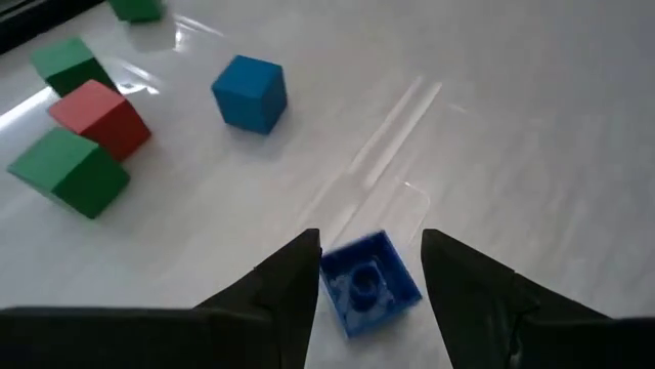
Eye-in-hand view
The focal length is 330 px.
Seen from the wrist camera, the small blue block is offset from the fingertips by 6 mm to the right.
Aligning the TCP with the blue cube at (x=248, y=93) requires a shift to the left.
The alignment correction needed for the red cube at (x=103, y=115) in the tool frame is 128 mm to the left and 33 mm up.
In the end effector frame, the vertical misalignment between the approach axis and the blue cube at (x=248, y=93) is 42 mm up.
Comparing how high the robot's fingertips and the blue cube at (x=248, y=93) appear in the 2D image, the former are lower.
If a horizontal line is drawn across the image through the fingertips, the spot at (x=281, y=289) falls below it.
